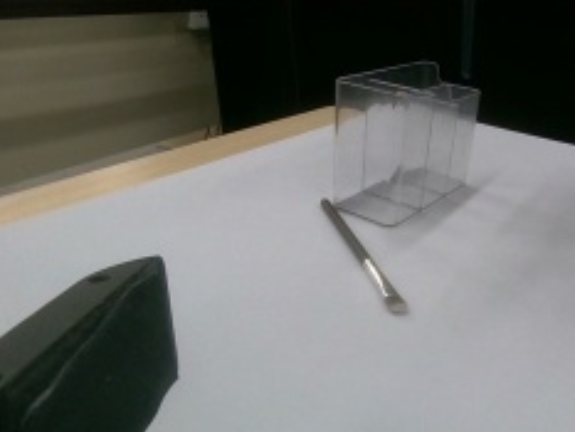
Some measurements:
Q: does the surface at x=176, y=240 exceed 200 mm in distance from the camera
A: Yes.
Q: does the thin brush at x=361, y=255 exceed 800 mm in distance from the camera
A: No.
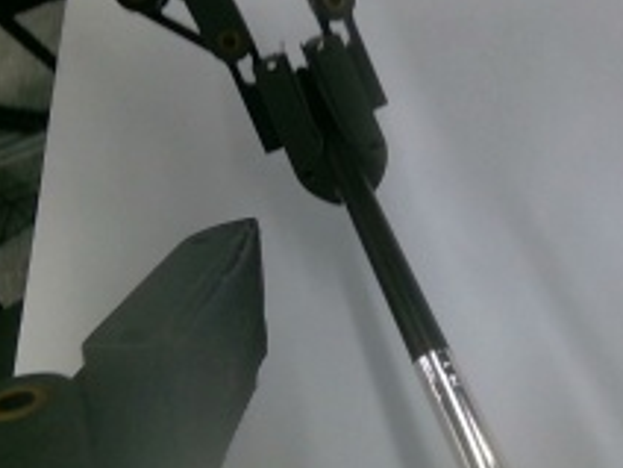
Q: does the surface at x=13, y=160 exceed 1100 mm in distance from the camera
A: Yes.
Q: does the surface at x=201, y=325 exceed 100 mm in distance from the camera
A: No.
